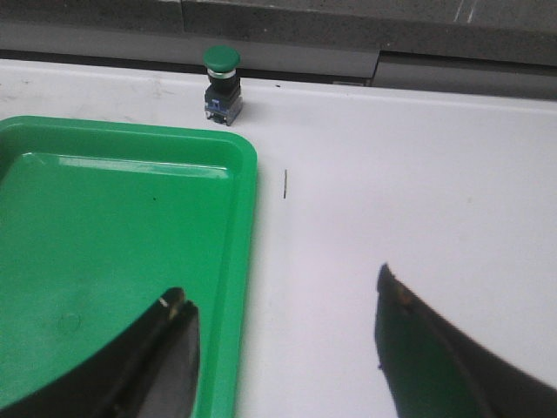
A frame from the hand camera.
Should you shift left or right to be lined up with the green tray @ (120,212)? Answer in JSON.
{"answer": "left"}
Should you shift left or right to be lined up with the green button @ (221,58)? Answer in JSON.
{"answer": "left"}
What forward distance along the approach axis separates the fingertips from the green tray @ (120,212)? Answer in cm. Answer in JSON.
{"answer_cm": 26.3}
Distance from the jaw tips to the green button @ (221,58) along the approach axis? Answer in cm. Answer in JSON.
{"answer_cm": 34.8}
